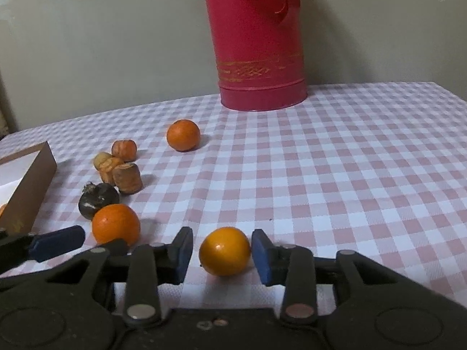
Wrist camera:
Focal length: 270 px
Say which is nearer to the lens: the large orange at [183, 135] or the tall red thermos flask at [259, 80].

The large orange.

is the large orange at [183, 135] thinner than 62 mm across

Yep

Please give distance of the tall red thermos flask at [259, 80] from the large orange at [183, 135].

Around 15.4 cm, point to point.

